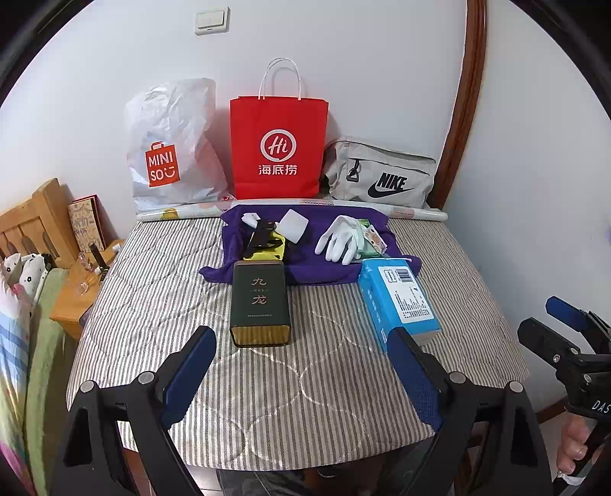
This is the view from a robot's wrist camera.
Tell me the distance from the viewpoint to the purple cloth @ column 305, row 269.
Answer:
around 39.8 cm
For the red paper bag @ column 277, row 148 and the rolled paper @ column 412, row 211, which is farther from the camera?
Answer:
the rolled paper
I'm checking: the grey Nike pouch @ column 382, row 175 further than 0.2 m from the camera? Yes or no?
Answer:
yes
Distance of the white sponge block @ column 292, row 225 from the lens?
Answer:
around 46.1 cm
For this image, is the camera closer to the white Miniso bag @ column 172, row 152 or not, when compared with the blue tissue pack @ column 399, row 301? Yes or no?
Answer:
no
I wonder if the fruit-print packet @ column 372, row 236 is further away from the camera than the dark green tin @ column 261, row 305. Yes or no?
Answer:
yes
